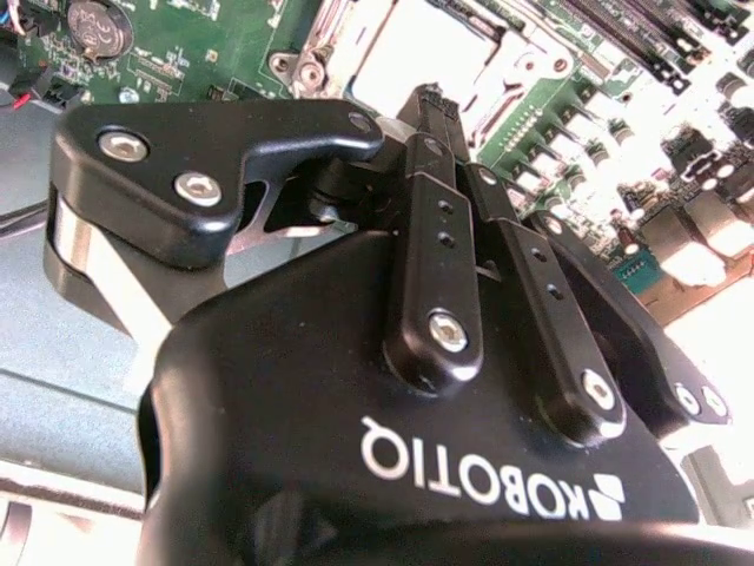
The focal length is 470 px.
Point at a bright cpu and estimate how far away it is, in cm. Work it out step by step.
Location: (401, 60)
Endpoints: (376, 42), (471, 94)
Span in pixels = sqrt((471 - 376)**2 + (94 - 42)**2) = 108 px
Actual span ~ 4.1 cm
Distance from the camera = focal length * actual span / span in pixels = 470 * 4.1 / 108 = 17.8 cm
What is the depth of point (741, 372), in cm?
18.9
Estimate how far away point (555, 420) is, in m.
0.07
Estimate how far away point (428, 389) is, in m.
0.06
